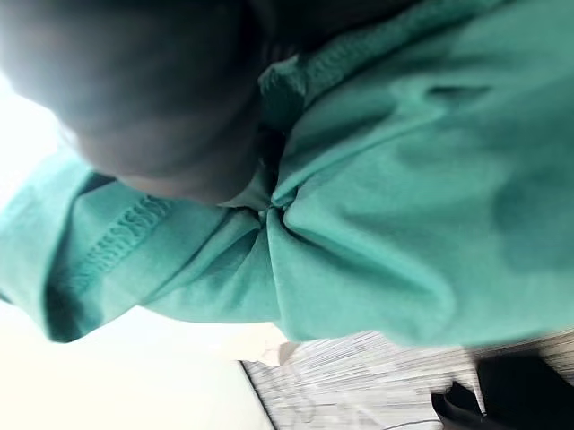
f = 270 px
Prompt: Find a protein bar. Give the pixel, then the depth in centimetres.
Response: Protein bar not visible.

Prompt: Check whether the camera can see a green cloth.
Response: Yes.

